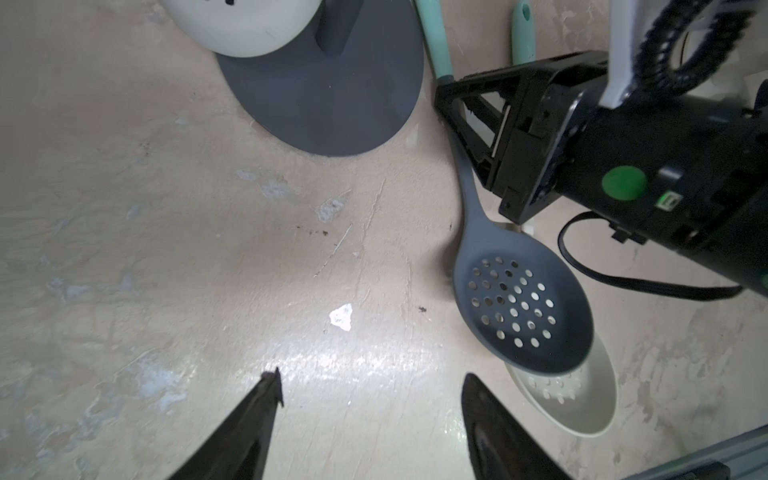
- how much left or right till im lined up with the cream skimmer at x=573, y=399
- right by 15.4 cm
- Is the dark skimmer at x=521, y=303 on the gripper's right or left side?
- right
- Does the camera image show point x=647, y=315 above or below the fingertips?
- above
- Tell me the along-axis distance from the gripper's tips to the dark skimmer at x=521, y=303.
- approx. 9.5 cm
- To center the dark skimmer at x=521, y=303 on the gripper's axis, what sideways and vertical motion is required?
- right by 11.3 cm, down by 4.7 cm
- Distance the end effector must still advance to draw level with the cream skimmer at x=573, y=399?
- approx. 6.6 cm
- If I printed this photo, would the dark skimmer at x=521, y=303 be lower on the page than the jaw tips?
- no
